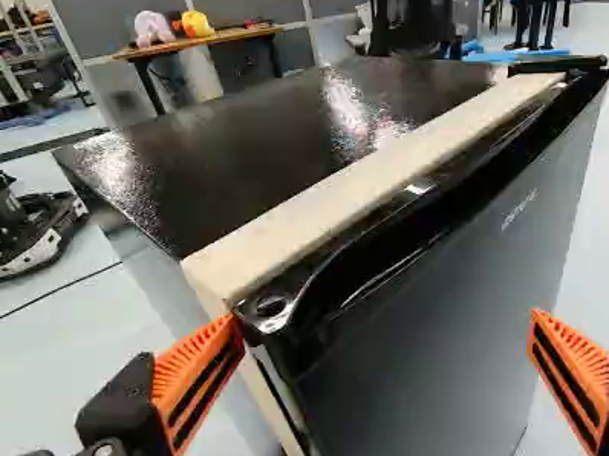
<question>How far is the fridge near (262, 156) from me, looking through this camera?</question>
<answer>30.4 cm.</answer>
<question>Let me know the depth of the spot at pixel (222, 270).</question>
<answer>19.0 cm.</answer>
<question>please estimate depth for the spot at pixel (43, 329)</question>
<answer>154.3 cm.</answer>
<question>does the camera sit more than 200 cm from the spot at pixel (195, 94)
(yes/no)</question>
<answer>Yes.</answer>
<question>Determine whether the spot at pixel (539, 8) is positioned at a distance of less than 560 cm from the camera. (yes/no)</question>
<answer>Yes.</answer>
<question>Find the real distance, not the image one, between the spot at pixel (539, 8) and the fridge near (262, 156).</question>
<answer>413.8 cm.</answer>
